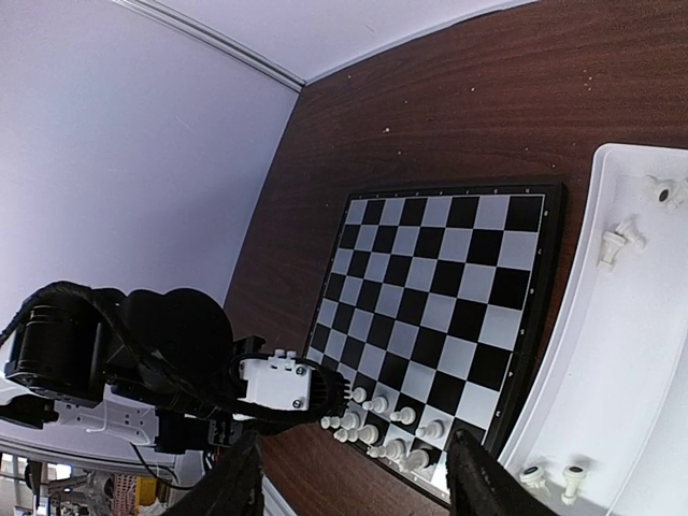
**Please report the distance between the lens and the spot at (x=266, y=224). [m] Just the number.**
0.688

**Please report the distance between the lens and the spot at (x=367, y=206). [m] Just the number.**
0.437

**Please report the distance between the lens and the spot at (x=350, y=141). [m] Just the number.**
0.544

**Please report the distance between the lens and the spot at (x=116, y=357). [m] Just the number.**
0.191

